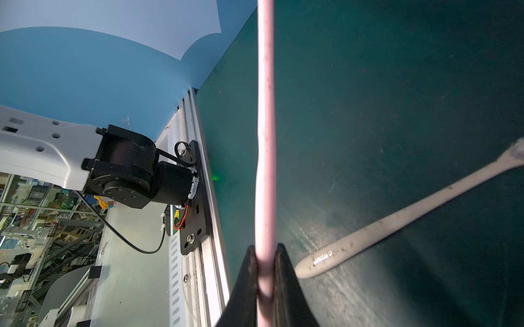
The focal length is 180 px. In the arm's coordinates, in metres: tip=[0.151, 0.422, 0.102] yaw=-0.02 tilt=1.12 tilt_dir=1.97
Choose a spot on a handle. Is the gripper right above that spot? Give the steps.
Handle: pixel (265, 142)
Spot straight below the gripper: (326, 259)
Gap right in the image: about 0.026 m, ignoring height (the point only appears left of the landing spot because of the viewpoint)
Gap up in the image: about 0.041 m
Image right, in the arm's axes = (cos(yaw), sin(yaw)) = (cos(-0.02), sin(-0.02)) = (1.000, -0.020)
Image up, in the arm's axes = (-sin(yaw), cos(yaw)) = (0.020, 1.000)
Move = gap right * image right + gap up * image up = 0.026 * (1.000, -0.020) + 0.041 * (0.020, 1.000) = (0.027, 0.040) m
Target = tip + move = (0.151, 0.422) + (0.027, 0.040) = (0.178, 0.462) m
Length of the move = sqrt(0.027^2 + 0.040^2) = 0.048 m
Lined up (within 0.02 m)? 0.048 >= 0.02, so no
